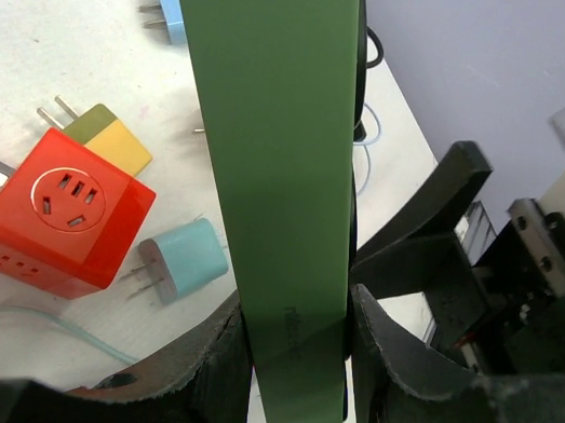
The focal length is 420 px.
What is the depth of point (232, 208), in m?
0.09
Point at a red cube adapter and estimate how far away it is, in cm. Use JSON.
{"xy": [61, 223], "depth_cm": 18.9}
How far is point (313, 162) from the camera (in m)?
0.08
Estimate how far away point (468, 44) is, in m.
0.59
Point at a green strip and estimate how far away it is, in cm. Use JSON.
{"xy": [272, 22], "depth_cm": 6.6}
